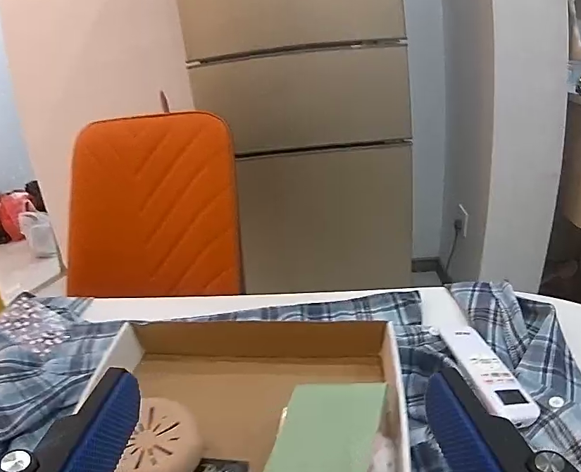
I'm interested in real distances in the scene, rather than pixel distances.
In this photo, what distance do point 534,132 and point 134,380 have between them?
1.22 metres

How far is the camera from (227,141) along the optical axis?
0.59m

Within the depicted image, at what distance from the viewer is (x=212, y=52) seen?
936mm

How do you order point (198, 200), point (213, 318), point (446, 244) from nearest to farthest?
point (213, 318)
point (198, 200)
point (446, 244)

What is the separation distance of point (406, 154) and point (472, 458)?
3.327 ft

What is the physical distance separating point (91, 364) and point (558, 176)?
4.093 ft

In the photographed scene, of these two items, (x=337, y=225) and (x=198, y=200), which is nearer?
(x=198, y=200)

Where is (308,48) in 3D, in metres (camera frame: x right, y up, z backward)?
(0.043, 0.429, -0.925)

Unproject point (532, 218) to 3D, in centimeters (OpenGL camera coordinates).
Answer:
(72.5, 6.1, -115.6)

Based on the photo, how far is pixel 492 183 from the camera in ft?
3.67

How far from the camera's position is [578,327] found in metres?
0.36

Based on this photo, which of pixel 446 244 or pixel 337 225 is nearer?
pixel 337 225

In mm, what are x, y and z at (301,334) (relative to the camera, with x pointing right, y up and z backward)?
(9, -85, -366)

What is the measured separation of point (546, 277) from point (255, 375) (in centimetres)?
167.5

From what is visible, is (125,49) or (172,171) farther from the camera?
(125,49)

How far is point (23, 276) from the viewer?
212.8 cm

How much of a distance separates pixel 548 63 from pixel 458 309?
911 mm

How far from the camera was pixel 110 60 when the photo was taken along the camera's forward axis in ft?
4.64

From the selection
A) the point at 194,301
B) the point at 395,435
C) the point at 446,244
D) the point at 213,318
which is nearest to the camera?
the point at 395,435

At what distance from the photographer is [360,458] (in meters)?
0.24

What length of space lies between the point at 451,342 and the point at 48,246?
2.42 m

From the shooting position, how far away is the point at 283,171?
1.06 metres

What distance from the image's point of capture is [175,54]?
1.41 m
